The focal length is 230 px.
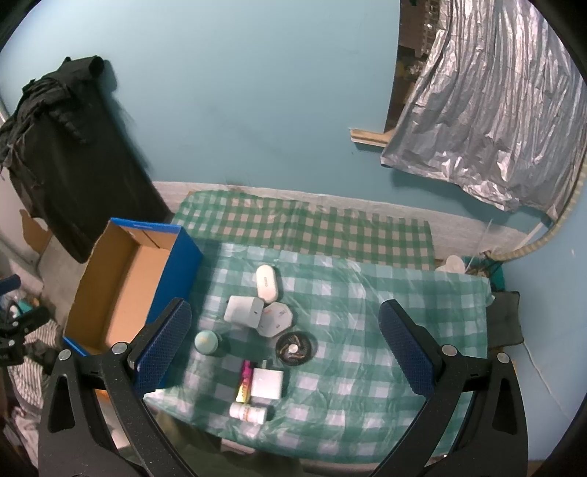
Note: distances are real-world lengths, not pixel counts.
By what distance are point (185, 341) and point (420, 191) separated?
0.89 m

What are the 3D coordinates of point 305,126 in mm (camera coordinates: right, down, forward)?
(66, -356, 664)

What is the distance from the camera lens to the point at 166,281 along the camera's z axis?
336mm

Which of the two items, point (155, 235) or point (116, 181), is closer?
point (155, 235)

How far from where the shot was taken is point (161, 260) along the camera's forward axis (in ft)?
1.55

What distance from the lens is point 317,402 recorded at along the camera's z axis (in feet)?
0.98

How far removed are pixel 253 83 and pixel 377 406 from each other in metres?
0.84

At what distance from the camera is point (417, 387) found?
6.2 centimetres

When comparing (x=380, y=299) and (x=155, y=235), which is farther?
(x=155, y=235)

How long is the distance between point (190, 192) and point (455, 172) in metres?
1.15

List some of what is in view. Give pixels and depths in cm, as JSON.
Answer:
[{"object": "white oval case", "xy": [267, 281], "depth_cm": 40.2}, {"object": "teal-lidded jar", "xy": [206, 341], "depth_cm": 31.1}, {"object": "small white bottle", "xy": [248, 413], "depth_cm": 27.1}, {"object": "white square block", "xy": [268, 383], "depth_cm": 30.2}, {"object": "black disc", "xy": [296, 349], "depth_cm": 33.1}, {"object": "green checked table", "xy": [367, 330], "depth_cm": 35.9}]

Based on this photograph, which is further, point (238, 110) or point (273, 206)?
point (273, 206)

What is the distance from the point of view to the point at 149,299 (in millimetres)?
418

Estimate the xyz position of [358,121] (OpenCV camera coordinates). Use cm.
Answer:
(22.5, -35.3, 59.6)

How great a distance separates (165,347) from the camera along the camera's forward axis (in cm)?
7.8

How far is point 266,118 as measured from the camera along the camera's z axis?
2.180 ft

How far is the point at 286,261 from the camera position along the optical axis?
448 millimetres

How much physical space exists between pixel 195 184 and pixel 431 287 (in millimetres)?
1044
